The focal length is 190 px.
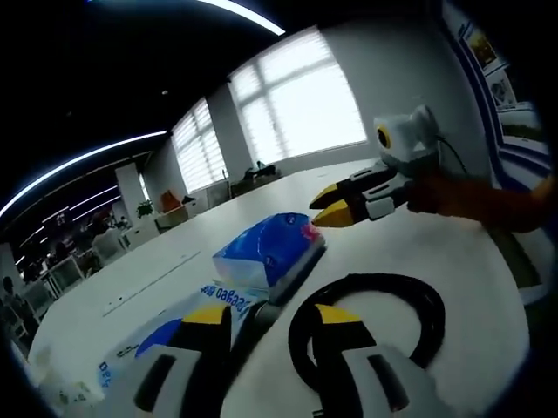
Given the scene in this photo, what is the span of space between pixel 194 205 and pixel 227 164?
0.99m

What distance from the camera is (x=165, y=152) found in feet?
14.28

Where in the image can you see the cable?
[375, 322]

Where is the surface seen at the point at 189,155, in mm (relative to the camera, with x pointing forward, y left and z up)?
(3851, 2053, 1559)

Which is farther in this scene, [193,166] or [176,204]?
[193,166]

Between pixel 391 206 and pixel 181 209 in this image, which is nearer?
pixel 391 206

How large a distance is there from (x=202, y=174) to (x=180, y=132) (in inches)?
55.64

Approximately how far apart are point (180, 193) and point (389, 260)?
5.14 metres

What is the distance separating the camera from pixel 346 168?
1176mm

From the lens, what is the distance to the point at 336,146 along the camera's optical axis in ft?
6.70

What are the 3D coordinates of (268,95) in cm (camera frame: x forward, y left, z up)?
(224.9, 10.6, 184.0)

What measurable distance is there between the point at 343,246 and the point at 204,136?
3.89 metres

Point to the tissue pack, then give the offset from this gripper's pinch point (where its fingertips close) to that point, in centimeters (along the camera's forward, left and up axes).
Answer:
(269, 248), offset (9.2, 0.5, 1.8)

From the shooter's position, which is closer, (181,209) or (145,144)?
(181,209)

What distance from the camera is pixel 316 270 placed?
0.24m

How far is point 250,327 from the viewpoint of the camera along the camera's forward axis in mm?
168

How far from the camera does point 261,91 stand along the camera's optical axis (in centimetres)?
227.7

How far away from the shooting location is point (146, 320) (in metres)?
0.20

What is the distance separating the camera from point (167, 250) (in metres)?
0.54
